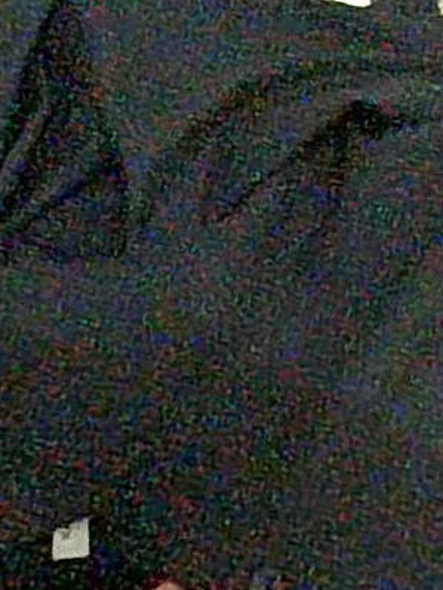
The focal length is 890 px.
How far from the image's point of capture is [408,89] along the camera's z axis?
1.343 feet

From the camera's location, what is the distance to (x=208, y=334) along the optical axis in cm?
40.4

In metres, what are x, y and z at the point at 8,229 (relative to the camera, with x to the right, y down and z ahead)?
(-0.096, -0.030, 0.404)

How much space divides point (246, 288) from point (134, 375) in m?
0.063

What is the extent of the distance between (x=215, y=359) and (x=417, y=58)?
169mm

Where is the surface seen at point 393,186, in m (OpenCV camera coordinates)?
(0.079, -0.050, 0.406)

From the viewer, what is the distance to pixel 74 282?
40.5 cm

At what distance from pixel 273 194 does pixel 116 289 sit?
0.084m

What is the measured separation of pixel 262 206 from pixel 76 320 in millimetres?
99

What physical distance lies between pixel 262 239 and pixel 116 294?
0.233 ft

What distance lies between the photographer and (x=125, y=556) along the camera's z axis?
377 mm

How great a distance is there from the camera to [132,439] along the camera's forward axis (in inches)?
15.30

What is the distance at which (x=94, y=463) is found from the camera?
15.09 inches

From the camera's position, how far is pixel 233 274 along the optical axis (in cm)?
40.8

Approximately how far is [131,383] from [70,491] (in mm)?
50

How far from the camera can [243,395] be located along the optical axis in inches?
15.66

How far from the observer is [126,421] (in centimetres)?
39.0

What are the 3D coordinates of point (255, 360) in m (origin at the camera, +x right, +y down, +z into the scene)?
(0.015, 0.028, 0.402)
